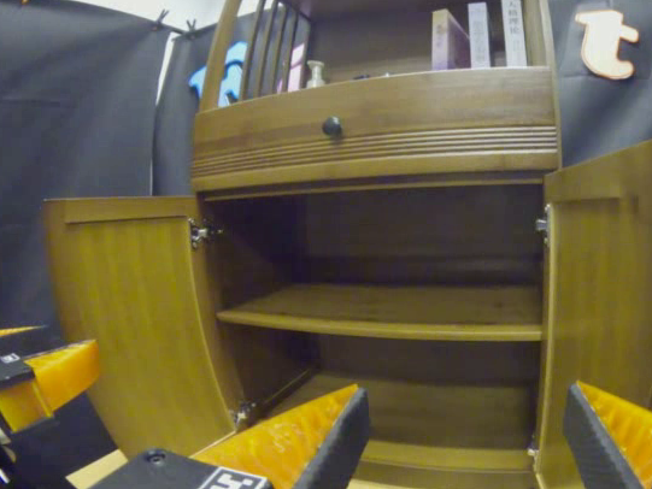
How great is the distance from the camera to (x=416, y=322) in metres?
0.330

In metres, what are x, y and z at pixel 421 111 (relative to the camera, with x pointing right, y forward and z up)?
(0.070, 0.288, 0.122)

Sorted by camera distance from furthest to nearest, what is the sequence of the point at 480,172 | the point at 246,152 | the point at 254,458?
the point at 246,152 → the point at 480,172 → the point at 254,458

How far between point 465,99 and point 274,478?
29.9 centimetres

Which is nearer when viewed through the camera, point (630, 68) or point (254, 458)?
point (254, 458)

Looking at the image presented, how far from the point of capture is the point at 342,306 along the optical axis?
417 millimetres

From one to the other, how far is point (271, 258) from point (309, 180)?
0.229m

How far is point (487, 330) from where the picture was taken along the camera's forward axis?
277 millimetres

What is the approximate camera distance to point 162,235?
0.371 meters

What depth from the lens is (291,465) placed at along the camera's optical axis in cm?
9.4

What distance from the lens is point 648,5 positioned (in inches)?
25.09

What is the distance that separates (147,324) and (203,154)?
203mm

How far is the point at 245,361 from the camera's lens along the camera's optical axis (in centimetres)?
46.4

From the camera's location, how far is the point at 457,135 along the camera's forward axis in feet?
0.900

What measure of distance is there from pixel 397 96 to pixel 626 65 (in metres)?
0.909

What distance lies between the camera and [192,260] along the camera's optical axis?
40.6 cm

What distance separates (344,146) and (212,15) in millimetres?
1221

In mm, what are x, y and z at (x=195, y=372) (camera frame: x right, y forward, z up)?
(-155, 389, -152)

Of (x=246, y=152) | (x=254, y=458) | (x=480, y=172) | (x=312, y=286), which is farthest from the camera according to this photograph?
(x=312, y=286)

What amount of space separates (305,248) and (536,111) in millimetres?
420

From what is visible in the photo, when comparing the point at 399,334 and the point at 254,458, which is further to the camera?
the point at 399,334

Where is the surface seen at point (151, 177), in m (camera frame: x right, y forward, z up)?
(-0.588, 1.145, 0.229)

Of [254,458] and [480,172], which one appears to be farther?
[480,172]
